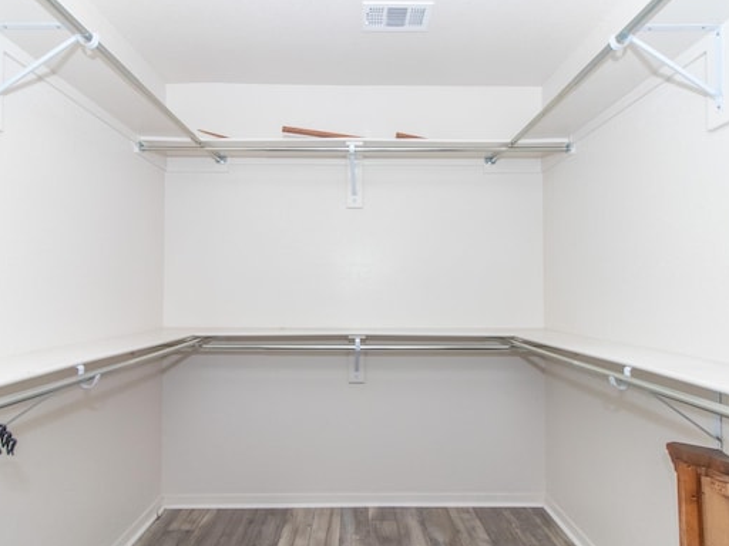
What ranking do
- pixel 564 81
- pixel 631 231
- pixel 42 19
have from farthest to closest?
pixel 564 81 > pixel 631 231 > pixel 42 19

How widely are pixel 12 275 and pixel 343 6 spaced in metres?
1.58

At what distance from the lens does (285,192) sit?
254 centimetres

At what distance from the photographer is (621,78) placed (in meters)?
1.71

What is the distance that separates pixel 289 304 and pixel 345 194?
29.3 inches

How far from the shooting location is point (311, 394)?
2.50 meters

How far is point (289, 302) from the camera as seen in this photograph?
2.51 metres

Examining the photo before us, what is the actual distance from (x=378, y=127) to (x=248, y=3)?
99 cm

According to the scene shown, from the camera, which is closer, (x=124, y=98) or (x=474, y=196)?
(x=124, y=98)

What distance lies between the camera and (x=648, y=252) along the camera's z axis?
166 centimetres

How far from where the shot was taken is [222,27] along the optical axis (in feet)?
6.13

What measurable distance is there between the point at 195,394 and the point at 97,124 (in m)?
1.53

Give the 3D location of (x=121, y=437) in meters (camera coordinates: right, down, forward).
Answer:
(-1.20, 0.82, 2.04)

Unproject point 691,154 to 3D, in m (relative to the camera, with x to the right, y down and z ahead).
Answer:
(1.12, -0.40, 1.46)

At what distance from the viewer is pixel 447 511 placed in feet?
7.94

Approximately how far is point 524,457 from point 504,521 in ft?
1.25

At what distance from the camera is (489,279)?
101 inches

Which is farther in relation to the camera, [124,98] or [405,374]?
[405,374]

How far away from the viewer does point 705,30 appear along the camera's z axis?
1378 millimetres

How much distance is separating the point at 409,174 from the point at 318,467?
1847mm

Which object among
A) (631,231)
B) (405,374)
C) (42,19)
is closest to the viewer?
(42,19)

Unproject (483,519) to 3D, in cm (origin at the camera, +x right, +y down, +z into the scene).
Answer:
(67, 139, 233)

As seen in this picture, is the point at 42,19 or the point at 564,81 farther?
the point at 564,81
